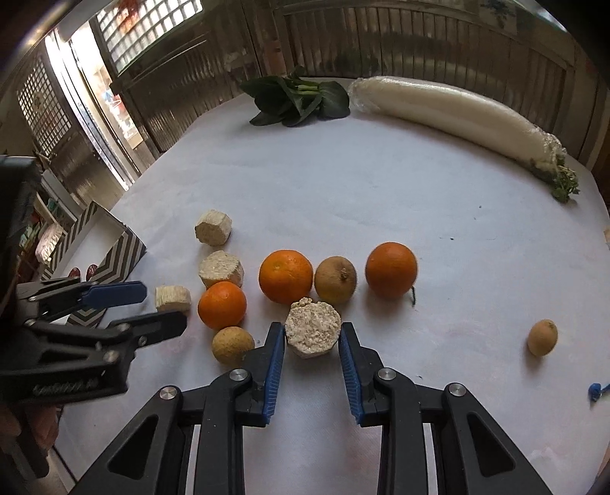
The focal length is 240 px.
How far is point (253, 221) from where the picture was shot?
7.64 inches

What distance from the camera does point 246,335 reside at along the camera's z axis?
5.01 inches

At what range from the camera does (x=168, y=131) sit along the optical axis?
2.460ft

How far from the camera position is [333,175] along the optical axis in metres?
0.208

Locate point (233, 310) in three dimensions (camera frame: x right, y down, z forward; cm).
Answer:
(-4.3, 2.4, 13.1)

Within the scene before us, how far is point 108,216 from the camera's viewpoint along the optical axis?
229 mm

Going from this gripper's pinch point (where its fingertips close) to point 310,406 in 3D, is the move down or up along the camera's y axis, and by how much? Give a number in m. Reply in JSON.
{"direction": "down", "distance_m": 0.039}

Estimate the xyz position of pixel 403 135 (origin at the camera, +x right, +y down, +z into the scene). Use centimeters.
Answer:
(11.7, -16.3, 23.2)

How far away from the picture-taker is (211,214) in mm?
174

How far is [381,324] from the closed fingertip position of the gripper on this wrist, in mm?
43

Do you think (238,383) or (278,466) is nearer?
(238,383)

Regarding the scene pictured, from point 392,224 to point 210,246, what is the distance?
149 millimetres

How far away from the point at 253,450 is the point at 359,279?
126 mm

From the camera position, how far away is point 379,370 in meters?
0.078

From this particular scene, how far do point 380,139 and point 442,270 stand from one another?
177 millimetres

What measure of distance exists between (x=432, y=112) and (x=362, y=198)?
176 mm

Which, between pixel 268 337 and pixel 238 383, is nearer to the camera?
pixel 238 383

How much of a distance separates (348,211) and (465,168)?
14.7 centimetres

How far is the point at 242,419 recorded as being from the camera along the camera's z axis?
63 mm

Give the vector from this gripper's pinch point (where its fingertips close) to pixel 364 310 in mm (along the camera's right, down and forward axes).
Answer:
(34, -12, 9)

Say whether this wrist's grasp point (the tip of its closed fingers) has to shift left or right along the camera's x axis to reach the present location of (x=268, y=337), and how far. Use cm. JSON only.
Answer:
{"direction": "left", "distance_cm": 1.9}

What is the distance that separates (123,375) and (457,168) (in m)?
0.304

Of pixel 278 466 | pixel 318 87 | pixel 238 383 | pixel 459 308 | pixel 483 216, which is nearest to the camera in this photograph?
pixel 238 383

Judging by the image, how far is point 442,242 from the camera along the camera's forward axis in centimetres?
15.2

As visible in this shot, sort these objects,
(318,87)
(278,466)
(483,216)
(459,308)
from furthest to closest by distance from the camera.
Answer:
1. (318,87)
2. (483,216)
3. (459,308)
4. (278,466)

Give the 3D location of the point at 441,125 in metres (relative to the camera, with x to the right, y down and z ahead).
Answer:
(0.170, -0.184, 0.220)
